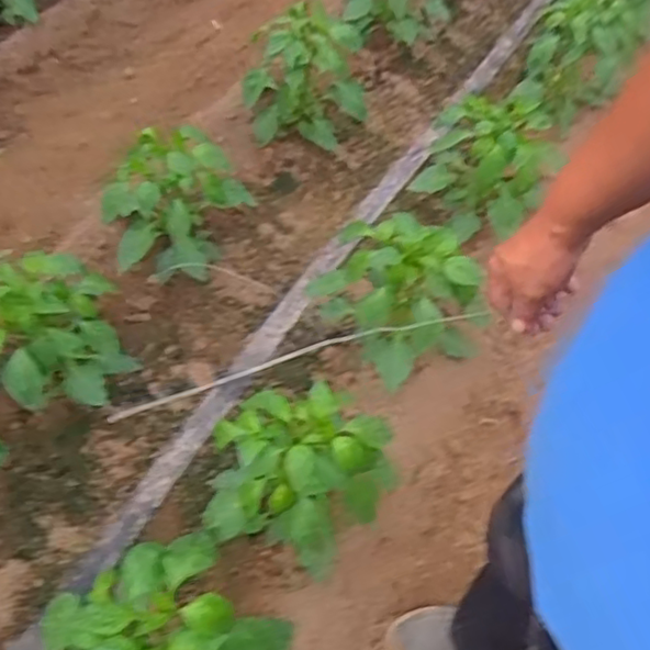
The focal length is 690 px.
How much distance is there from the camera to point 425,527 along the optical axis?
1323 mm

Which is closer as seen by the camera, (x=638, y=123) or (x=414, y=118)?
(x=638, y=123)

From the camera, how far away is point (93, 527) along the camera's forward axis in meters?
1.333

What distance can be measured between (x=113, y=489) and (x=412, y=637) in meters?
0.634

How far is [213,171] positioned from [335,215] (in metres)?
0.433

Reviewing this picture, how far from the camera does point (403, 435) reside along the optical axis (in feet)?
4.449

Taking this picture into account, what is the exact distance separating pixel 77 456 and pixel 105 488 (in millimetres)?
90

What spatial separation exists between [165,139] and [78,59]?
77.1 centimetres

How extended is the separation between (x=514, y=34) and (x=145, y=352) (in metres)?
1.570

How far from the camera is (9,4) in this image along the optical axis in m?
2.001

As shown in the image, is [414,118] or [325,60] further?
[414,118]

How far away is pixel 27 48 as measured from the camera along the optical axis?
6.472 feet

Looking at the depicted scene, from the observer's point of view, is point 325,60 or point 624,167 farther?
point 325,60

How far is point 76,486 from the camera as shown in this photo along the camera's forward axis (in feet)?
4.471

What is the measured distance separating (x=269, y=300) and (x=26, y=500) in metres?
0.656

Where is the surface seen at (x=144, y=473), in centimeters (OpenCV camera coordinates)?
(-36.4, 30.0, 139.9)

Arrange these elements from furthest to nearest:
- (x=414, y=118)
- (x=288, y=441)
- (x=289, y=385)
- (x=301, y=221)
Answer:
(x=414, y=118), (x=301, y=221), (x=289, y=385), (x=288, y=441)

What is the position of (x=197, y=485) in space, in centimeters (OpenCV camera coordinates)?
(-25.4, 32.0, 138.0)

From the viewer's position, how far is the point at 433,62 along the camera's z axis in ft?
7.071

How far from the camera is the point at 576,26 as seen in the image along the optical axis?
1.755 metres

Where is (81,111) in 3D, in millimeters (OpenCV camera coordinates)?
(-672, -590, 1915)

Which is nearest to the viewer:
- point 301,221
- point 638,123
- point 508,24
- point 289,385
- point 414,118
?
point 638,123

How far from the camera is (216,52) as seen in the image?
6.922ft
